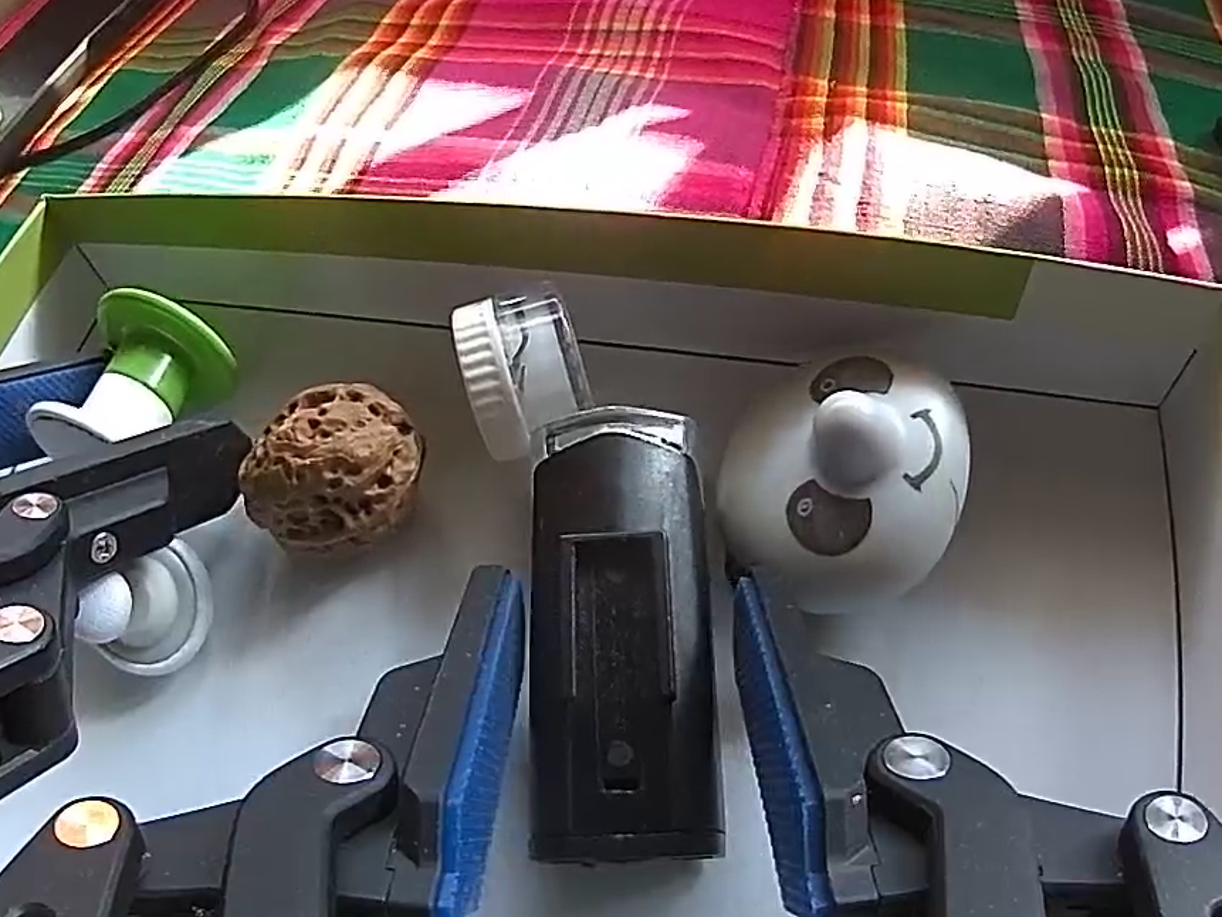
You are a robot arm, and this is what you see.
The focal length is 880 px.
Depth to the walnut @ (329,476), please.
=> The range from the camera to the walnut @ (329,476) is 126 millimetres.
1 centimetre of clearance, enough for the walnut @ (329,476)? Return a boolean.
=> False
